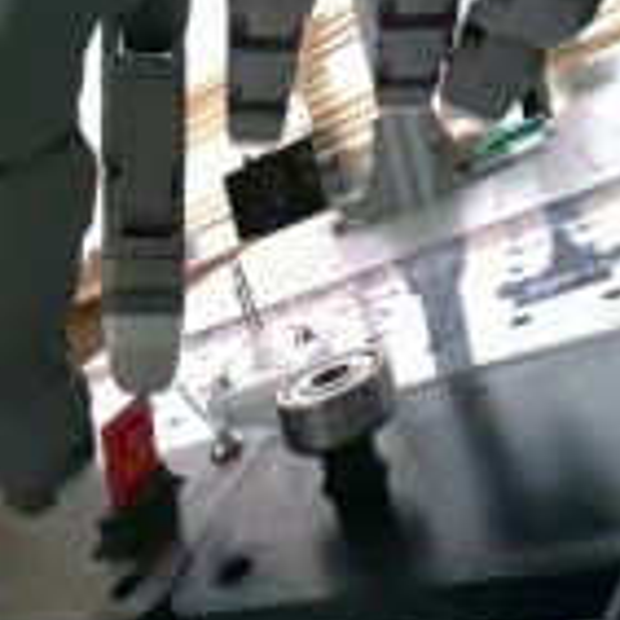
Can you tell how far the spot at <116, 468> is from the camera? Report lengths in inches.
about 5.5 in

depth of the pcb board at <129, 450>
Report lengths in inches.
about 5.6 in

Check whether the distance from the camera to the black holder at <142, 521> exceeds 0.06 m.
yep

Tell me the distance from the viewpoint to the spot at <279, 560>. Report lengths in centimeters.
about 10.6 cm

